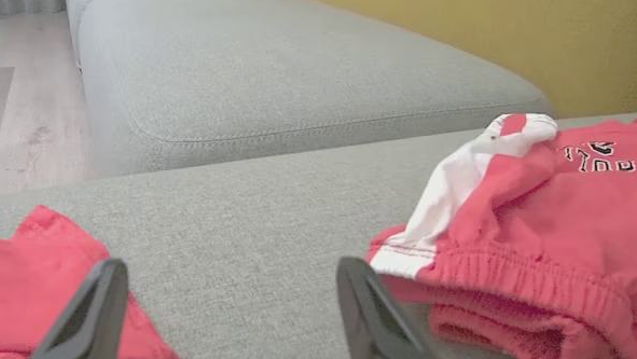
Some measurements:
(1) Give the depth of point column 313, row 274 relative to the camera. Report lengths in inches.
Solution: 10.0 inches
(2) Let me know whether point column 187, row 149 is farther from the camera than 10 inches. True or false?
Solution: true
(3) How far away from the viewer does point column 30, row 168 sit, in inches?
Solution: 46.9 inches
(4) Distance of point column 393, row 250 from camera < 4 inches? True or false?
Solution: false
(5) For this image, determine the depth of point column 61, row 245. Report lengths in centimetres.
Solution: 23.5 centimetres
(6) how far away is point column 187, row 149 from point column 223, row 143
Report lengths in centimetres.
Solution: 3.9 centimetres
